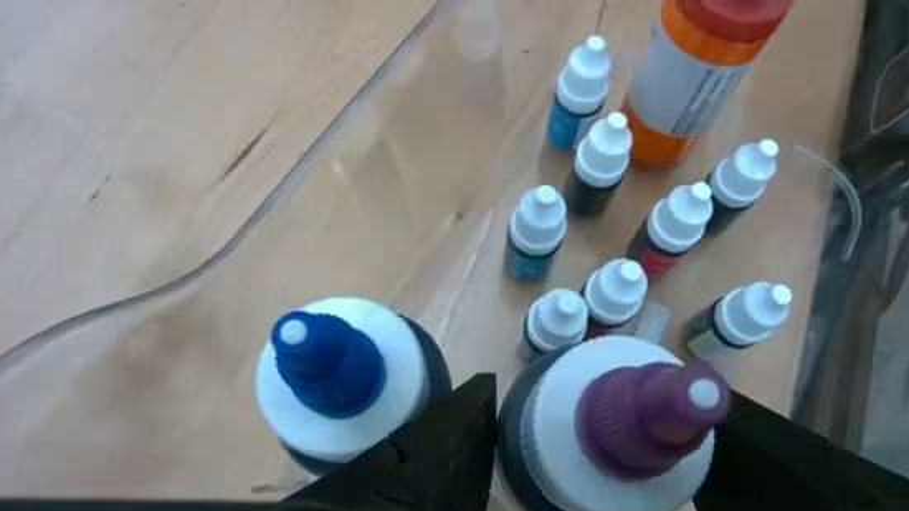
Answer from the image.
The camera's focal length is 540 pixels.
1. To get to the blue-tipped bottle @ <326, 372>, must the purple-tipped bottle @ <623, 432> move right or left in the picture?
Left
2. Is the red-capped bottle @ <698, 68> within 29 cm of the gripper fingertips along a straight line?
Yes
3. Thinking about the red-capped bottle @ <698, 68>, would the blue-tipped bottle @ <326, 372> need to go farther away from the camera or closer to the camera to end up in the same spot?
Farther
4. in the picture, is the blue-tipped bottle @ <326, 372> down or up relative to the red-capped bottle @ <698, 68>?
Down
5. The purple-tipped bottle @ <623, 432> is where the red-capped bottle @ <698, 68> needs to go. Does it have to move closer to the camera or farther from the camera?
Closer
